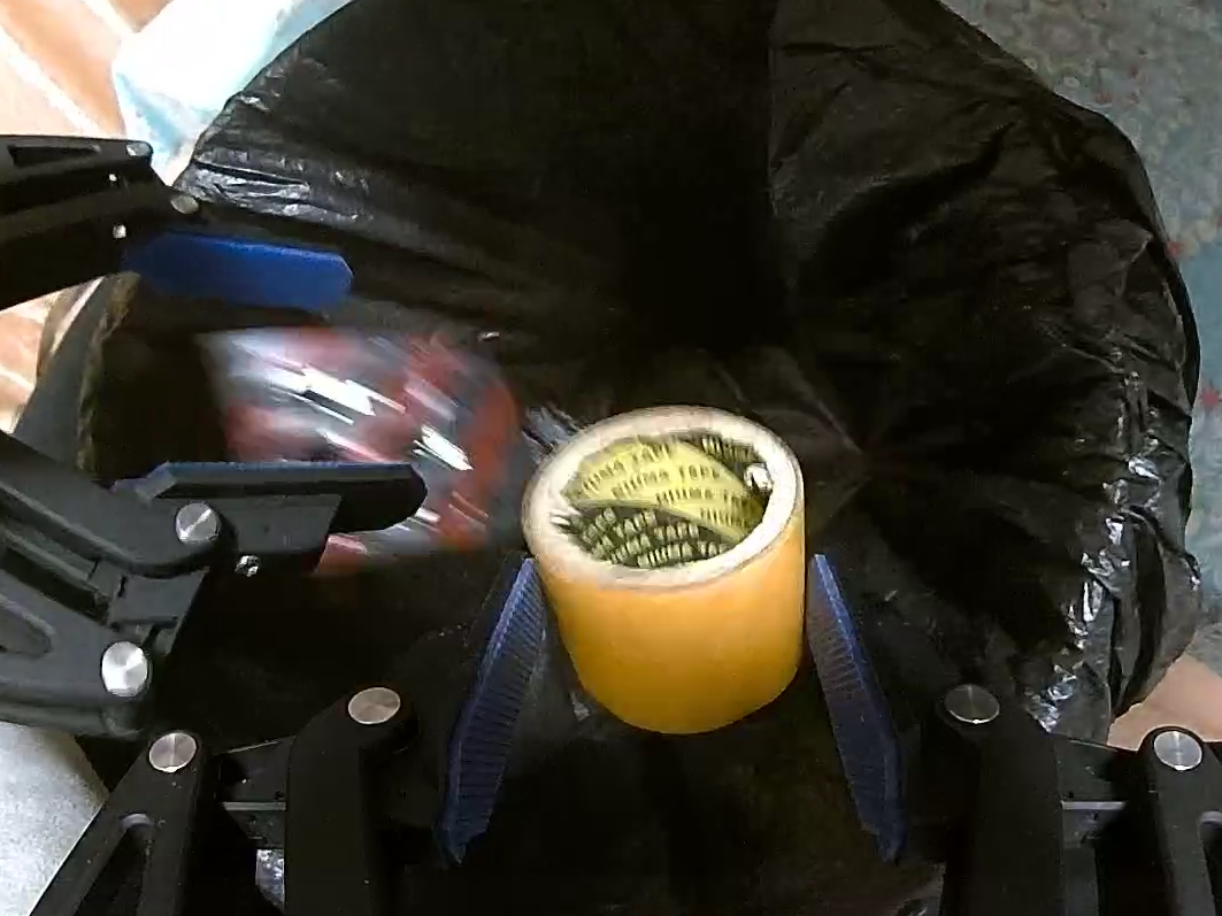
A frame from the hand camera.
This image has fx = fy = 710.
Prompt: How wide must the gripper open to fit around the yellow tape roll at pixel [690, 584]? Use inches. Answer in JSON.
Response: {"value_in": 1.6}

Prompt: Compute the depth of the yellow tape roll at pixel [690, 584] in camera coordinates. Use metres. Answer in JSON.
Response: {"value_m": 0.094}

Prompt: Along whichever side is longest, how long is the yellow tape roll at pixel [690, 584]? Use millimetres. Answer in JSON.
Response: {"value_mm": 57}

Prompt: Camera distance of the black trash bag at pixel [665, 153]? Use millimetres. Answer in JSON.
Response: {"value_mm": 170}

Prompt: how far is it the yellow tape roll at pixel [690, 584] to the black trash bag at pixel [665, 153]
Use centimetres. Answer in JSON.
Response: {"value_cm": 11.6}

